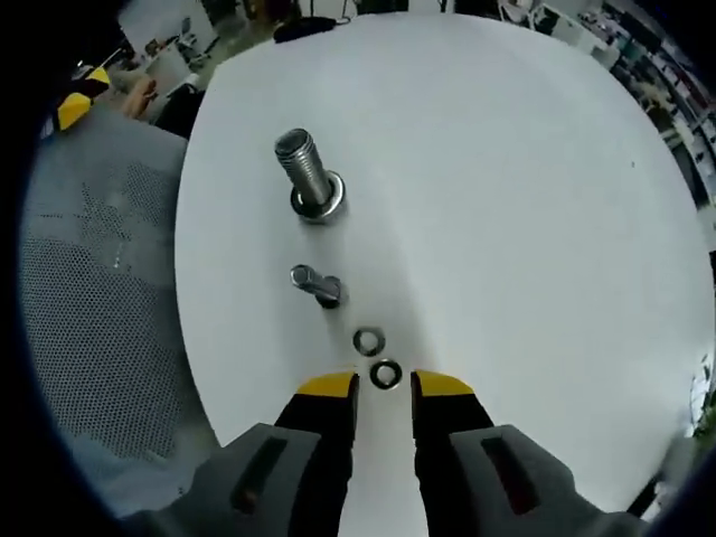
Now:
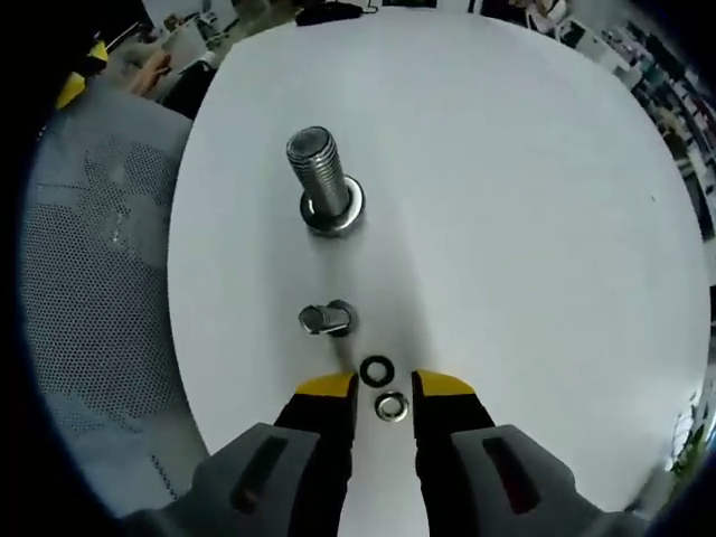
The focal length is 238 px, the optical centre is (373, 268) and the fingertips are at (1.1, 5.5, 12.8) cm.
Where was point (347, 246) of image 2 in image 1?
[333, 232]
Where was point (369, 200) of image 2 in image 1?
[350, 190]
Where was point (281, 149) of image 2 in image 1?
[269, 150]
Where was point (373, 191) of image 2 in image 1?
[354, 183]
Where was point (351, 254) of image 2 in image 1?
[338, 239]
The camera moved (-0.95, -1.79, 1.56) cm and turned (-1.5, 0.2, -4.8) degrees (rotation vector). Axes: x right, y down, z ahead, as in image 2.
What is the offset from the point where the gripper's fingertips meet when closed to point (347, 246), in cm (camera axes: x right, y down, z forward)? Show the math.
Same point in image 1: (333, 232)
Lens distortion: small
Without the rotation = (333, 232) rotated by (1.5, -0.2, 4.8) degrees = (335, 222)
Parallax in y = 222 - 246 = -24 px
Pixels from centre = 222 - 268 = -46 px
Depth = (focal length * move down - pixels from centre * move ahead) / parallax = (238 * (-1.79) - (-46) * 1.56) / (-24) = (-426.02 - (-71.76)) / (-24) = -354.26 / (-24) = 14.8 cm
Right of the camera = (x - centre x) * depth / focal length = (347 - 373) * 14.8 / 238 = -1.6 cm
Down from the camera = (y - centre y) * depth / focal length = (246 - 268) * 14.8 / 238 = -1.4 cm
Offset = (right, down, depth) - fingertips = (-1.6, -1.4, 14.8) - (1.1, 5.5, 12.8) = (-2.7, -6.9, 2.0) cm
Between the fingers? no
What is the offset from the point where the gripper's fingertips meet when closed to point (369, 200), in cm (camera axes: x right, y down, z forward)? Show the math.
Same point in image 1: (350, 190)
Lens distortion: too large to triangulate
Depth by eye: about 14.6 cm
Right of the camera = (x - centre x) * depth / focal length = (369 - 373) * 14.6 / 238 = -0.2 cm
Down from the camera = (y - centre y) * depth / focal length = (200 - 268) * 14.6 / 238 = -4.2 cm
Offset = (right, down, depth) - fingertips = (-0.2, -4.2, 14.6) - (1.1, 5.5, 12.8) = (-1.3, -9.7, 1.8) cm
Between the fingers? no
